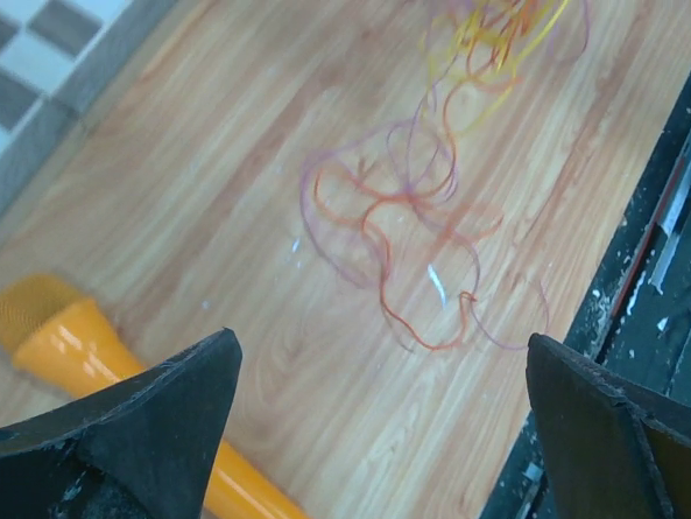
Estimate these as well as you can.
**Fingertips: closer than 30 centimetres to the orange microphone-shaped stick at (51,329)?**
Yes

